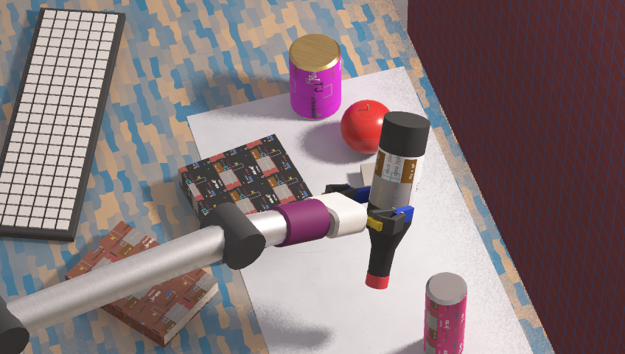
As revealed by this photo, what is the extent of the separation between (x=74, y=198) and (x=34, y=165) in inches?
3.34

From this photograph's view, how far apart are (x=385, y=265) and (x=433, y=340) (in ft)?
0.38

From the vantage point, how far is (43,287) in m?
2.82

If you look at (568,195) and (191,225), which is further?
(568,195)

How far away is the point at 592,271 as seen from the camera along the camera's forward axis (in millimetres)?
3313

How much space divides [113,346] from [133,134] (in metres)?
0.37

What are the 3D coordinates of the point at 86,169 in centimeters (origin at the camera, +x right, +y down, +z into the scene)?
(-31.9, -1.0, 293.8)

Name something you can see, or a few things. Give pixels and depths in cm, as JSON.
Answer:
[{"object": "bottle", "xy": [394, 184], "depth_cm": 264.4}]

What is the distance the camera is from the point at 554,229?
346.4cm

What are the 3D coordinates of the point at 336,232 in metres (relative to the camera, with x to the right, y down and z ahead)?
(0.030, 0.069, 2.575)

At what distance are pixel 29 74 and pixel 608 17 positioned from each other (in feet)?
2.77

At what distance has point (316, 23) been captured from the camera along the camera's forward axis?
10.288 feet

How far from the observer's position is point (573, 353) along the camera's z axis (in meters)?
3.53

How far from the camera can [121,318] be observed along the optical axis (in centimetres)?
277.7

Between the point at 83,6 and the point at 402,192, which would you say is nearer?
the point at 402,192

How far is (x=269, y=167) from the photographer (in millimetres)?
2904

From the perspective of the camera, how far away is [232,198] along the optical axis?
9.412 ft

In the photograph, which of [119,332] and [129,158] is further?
[129,158]
